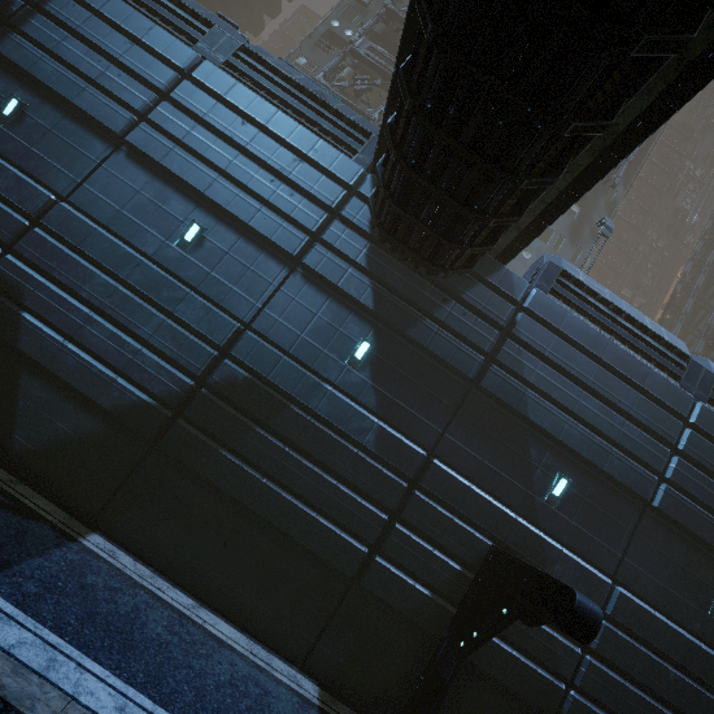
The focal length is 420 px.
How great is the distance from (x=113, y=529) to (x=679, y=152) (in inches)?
3297

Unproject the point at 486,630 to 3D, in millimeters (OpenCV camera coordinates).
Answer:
(2874, 6066, 9086)

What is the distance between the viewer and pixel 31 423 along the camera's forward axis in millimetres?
10207

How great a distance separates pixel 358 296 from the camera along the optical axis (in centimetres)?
1161

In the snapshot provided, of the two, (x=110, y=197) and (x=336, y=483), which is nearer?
(x=336, y=483)

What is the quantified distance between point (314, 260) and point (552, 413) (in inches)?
313

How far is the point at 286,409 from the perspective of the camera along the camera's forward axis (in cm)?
1075

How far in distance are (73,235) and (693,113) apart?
3439 inches

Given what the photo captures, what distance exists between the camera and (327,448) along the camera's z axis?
10668 mm

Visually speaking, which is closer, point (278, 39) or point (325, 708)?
point (325, 708)

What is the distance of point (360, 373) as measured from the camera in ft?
37.4

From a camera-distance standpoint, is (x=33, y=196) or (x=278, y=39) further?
(x=278, y=39)

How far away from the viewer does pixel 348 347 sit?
11.5 meters

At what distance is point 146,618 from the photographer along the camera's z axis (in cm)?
800

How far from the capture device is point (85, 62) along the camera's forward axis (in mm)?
12088

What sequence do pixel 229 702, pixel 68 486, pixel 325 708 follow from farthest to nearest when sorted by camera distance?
pixel 68 486 > pixel 325 708 > pixel 229 702

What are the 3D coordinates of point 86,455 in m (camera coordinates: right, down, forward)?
(-6.55, 2.38, 10.20)

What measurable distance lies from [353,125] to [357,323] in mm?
6601

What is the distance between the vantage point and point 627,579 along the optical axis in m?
11.1

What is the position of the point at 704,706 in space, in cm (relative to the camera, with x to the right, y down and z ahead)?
(896, 903, 1042)

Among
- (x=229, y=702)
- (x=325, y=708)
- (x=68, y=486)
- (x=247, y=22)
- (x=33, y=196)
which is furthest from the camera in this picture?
(x=247, y=22)

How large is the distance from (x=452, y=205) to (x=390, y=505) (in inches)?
288

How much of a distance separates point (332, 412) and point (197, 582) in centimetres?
511
